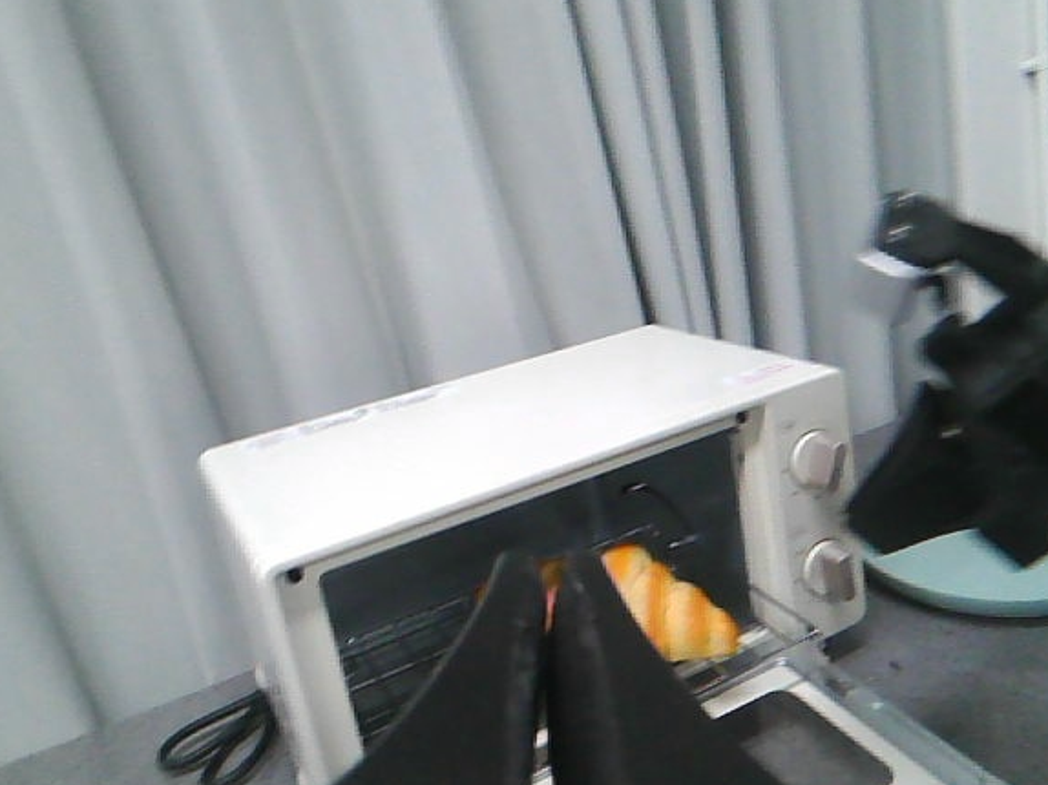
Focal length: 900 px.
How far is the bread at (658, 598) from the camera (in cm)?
48.6
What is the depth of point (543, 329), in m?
0.782
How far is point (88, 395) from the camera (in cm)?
62.9
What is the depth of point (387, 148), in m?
0.699
